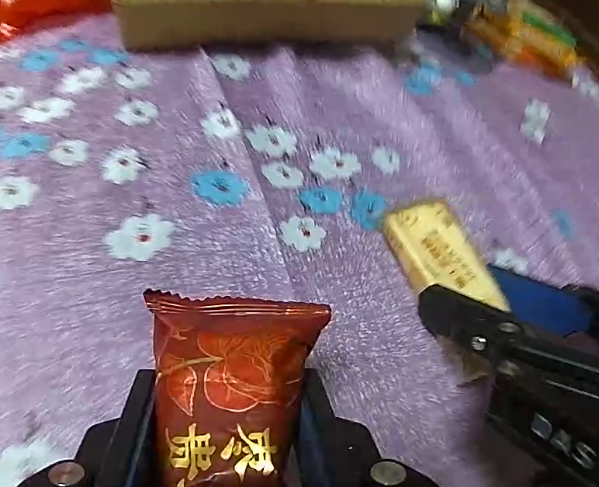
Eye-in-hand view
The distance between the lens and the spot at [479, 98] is 13 in.
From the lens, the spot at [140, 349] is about 6 in away.
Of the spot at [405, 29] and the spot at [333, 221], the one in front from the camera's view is the spot at [333, 221].
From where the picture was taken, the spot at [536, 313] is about 7 in away.
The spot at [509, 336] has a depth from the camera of 6 in.
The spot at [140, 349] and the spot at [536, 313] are 6 in apart.
